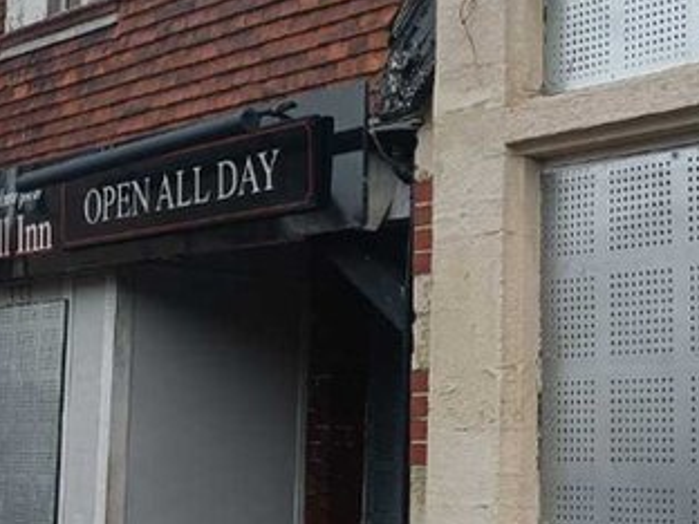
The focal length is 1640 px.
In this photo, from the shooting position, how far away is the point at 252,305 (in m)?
8.63

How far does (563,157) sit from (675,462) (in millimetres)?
926

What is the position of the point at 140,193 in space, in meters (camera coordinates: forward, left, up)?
(7.29, 0.92, 0.30)

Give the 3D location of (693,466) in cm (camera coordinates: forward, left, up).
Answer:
(416, -88, -52)

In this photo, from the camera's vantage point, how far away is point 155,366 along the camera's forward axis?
8183 mm

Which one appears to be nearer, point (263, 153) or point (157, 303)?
point (263, 153)

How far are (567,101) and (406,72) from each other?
1059mm

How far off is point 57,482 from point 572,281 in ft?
14.5

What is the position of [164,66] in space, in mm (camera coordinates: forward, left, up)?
(9470, 1054, 1125)

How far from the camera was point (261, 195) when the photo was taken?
21.2 ft

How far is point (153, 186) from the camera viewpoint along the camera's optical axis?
7188 mm

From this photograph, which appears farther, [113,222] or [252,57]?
[252,57]

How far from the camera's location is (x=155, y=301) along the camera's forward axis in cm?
821

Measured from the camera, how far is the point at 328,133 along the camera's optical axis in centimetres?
619

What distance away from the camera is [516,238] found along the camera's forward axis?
4586 millimetres

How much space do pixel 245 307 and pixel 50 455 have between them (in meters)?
1.22

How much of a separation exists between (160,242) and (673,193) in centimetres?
339

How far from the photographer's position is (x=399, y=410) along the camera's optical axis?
828cm

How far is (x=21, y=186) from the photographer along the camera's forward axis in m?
8.26

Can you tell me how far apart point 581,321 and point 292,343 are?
4.38 meters
